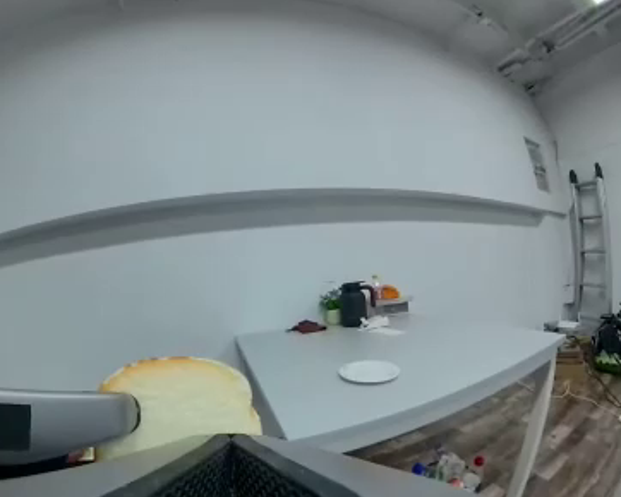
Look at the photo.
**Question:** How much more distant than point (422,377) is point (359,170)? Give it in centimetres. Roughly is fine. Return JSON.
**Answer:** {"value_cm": 92}

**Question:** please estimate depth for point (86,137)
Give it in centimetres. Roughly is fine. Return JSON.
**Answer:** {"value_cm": 97}

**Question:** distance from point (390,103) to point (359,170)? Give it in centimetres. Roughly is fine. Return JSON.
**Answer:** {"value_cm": 61}

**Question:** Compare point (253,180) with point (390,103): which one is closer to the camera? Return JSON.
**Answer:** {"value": "point (253,180)"}

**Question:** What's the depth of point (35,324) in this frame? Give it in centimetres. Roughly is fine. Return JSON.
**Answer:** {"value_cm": 81}

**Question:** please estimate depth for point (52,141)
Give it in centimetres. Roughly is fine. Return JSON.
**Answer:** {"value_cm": 89}

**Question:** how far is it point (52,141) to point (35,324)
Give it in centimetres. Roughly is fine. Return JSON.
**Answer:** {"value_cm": 99}

